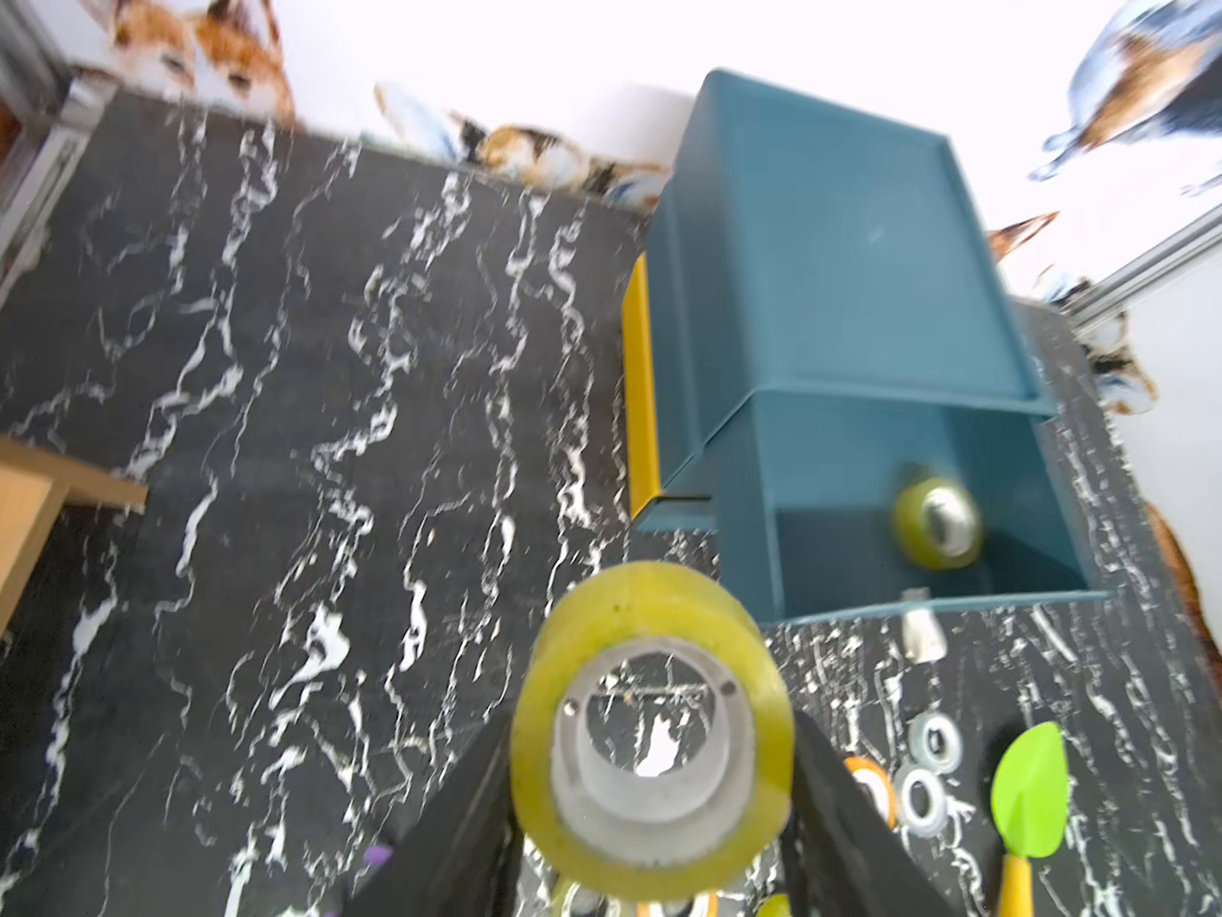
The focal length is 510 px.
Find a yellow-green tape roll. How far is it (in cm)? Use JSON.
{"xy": [648, 838], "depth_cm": 8.6}
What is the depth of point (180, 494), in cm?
33.5
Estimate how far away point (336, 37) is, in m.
0.424
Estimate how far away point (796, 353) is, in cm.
24.2
